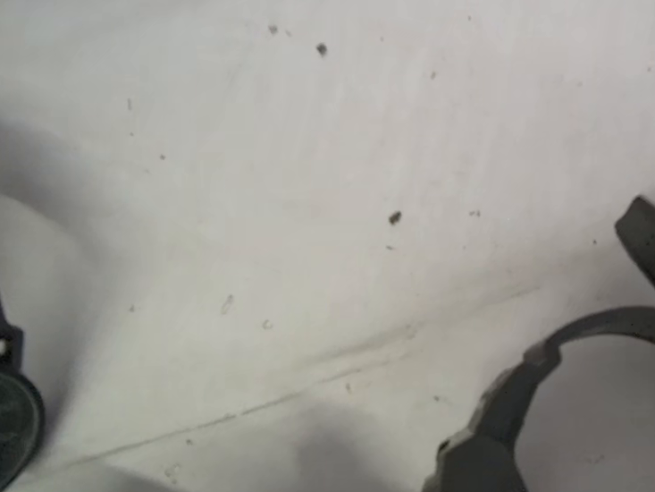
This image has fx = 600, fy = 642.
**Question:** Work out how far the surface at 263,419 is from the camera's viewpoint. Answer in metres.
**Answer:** 0.15 metres

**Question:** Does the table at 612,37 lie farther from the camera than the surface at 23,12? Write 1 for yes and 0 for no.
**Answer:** 0

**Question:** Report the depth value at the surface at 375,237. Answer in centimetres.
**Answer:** 14 centimetres

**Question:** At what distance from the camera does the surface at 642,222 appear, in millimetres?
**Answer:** 108 millimetres

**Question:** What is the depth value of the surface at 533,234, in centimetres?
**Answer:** 13 centimetres

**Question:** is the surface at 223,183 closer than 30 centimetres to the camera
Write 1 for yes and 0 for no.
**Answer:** 1

